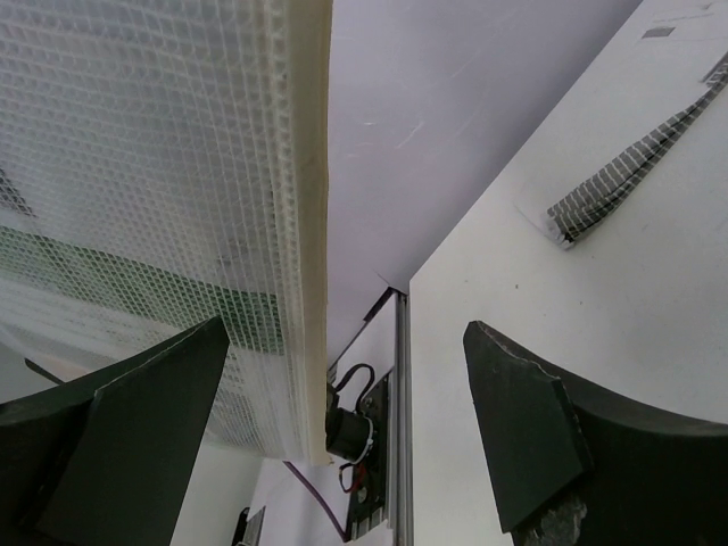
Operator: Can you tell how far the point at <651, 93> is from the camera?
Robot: 17.1 inches
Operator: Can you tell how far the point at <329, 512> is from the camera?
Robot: 25.0 inches
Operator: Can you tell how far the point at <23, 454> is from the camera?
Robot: 2.4 inches
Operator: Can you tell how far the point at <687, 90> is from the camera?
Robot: 15.3 inches
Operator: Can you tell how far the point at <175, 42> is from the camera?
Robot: 3.4 inches
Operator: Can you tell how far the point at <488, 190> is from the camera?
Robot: 26.7 inches
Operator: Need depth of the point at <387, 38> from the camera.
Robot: 24.2 inches
